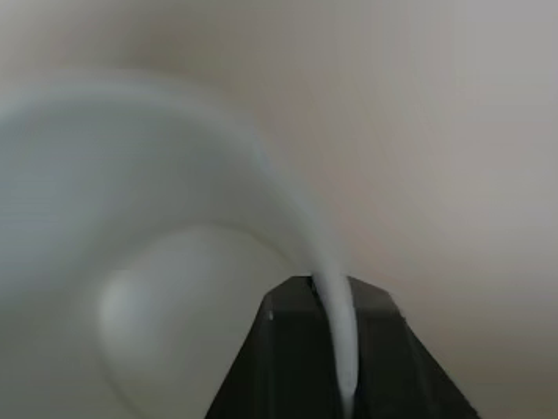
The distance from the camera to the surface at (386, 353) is 6.8 cm.
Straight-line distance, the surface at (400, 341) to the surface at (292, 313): 1.3 cm.
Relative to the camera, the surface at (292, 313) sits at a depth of 7.3 cm.
